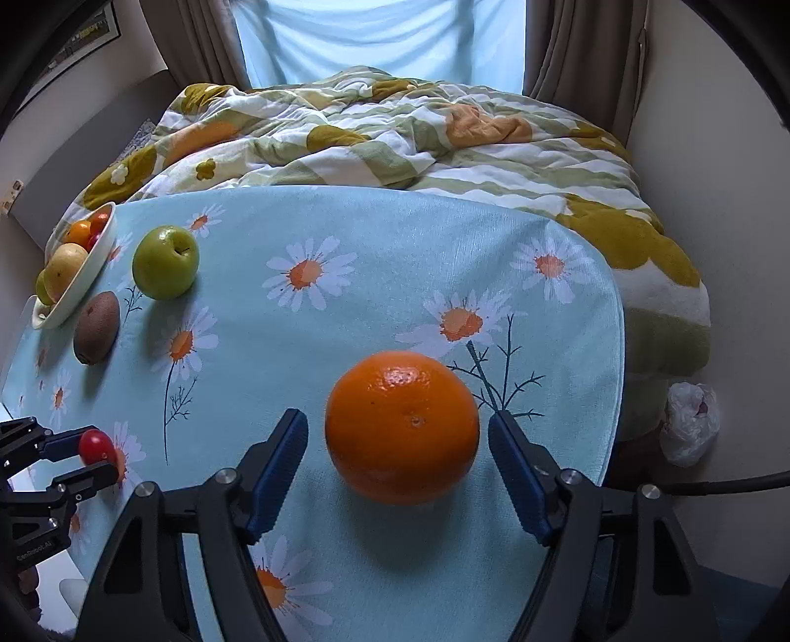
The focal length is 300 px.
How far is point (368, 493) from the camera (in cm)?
9.8
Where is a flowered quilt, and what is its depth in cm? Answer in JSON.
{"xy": [363, 126], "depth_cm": 64.2}
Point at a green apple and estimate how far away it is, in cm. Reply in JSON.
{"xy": [166, 259], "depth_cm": 15.2}
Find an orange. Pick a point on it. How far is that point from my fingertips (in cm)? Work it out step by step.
Where the fingertips would meet: at (398, 421), depth ≈ 12.9 cm
Orange: at (401, 418), depth ≈ 9.3 cm
Ahead = object depth - fingertip depth = 9.3 - 12.9 = -3.6 cm
Right of the fingertips ≈ 0.1 cm
Down from the fingertips ≈ -1.1 cm
Total distance = √(ahead² + right² + down²) = √((-3.6)² + 0.1² + (-1.1)²) = 3.8 cm
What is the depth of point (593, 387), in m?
0.116
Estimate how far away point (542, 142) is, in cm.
55.0
